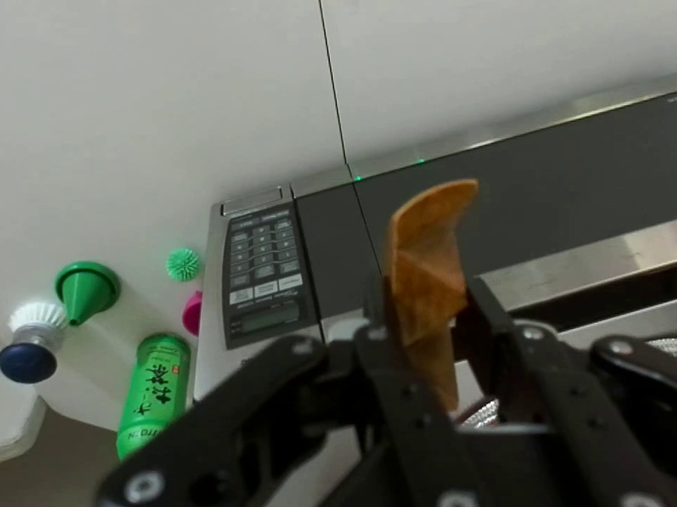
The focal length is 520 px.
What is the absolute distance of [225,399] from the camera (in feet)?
0.33

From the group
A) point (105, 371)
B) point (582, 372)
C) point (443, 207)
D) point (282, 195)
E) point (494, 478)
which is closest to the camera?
point (494, 478)

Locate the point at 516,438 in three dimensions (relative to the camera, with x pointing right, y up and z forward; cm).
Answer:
(3.2, -3.4, 9.4)

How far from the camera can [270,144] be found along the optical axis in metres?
0.55

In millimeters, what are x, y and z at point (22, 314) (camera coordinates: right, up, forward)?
(-367, -71, 599)

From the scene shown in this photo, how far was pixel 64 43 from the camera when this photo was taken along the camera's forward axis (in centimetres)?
47.0

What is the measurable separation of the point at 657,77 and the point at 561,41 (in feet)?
0.44

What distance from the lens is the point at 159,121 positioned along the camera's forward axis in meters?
0.52

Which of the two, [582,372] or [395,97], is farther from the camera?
[395,97]

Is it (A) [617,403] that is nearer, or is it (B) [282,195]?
(A) [617,403]

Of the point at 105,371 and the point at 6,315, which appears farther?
the point at 105,371

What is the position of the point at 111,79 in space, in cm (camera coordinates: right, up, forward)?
(-21.6, 16.6, 49.2)

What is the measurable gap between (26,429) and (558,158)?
694 mm

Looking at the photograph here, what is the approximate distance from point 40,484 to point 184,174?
51.9cm

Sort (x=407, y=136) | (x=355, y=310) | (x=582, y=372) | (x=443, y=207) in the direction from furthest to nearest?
(x=407, y=136), (x=355, y=310), (x=443, y=207), (x=582, y=372)

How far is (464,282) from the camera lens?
0.16m

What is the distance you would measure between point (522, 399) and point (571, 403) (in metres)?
0.03

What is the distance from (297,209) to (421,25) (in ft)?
0.72

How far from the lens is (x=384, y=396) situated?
96mm

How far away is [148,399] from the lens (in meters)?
0.57

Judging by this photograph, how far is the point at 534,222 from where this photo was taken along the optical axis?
0.39m

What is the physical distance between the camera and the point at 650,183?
0.40 meters

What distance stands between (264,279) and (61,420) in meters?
0.46
